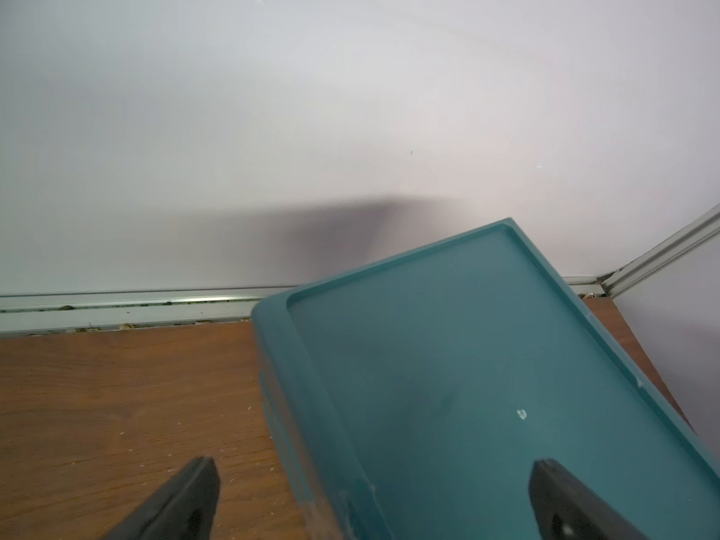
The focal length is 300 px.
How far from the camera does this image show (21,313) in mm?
326

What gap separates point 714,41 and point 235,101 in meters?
0.376

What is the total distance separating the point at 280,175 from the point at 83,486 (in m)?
0.296

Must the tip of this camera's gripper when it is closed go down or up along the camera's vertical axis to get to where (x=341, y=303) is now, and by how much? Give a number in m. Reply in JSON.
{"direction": "up", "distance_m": 0.039}

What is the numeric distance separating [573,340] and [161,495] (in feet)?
0.651

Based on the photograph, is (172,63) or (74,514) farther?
(74,514)

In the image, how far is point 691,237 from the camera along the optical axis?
449 mm

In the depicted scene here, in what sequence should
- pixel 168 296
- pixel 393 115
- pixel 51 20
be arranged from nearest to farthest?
pixel 51 20 → pixel 393 115 → pixel 168 296

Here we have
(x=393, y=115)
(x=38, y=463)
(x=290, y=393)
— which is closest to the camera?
(x=290, y=393)

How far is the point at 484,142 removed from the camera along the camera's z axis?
27.5 cm

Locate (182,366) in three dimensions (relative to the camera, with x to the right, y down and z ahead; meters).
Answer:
(-0.187, 0.097, 0.330)

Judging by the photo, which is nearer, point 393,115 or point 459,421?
point 459,421

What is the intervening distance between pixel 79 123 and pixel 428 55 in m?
0.232

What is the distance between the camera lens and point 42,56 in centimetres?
18.3

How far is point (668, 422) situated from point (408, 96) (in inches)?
9.93

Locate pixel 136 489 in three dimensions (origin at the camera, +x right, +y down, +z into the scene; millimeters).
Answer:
(-194, 179, 267)

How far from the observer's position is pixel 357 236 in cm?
34.7

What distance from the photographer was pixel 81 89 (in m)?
0.198

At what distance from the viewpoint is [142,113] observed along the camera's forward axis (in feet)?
0.704

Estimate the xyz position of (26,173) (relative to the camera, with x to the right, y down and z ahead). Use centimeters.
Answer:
(-23.2, -6.2, 23.1)

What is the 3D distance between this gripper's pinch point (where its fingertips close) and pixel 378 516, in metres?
0.026

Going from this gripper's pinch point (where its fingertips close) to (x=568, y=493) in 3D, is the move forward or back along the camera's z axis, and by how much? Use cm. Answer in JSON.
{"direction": "back", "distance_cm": 2.4}

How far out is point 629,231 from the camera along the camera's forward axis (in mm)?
442

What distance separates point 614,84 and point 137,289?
1.655 ft

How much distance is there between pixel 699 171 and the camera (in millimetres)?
357

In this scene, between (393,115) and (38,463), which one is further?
(38,463)

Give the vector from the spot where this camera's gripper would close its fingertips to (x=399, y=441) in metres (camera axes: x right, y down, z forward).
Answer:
(0.010, 0.011, 0.028)
